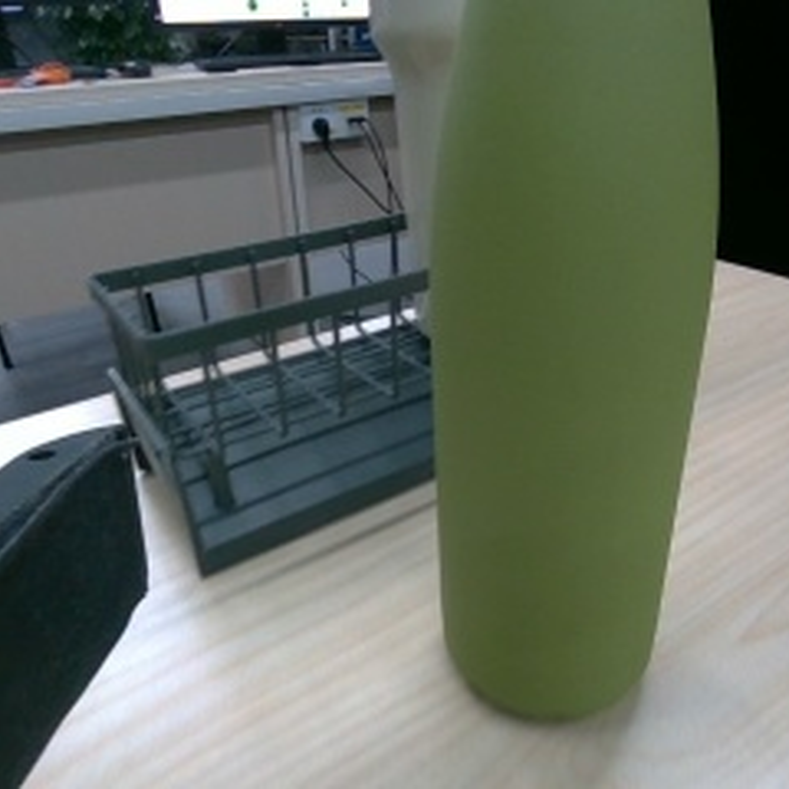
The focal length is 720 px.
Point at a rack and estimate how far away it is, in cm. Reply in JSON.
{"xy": [320, 435], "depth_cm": 33.6}
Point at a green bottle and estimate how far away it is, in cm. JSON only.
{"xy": [573, 231], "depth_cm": 14.6}
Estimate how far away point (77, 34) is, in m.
3.338
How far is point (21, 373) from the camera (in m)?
1.940
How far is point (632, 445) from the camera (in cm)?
17.2
